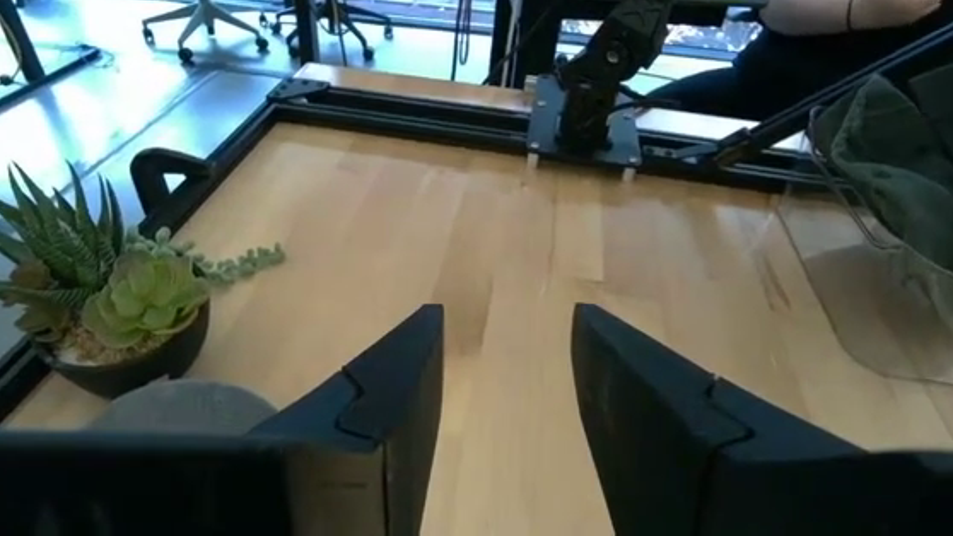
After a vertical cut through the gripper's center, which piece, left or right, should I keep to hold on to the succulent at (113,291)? Left.
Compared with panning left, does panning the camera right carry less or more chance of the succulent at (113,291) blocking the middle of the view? Less.
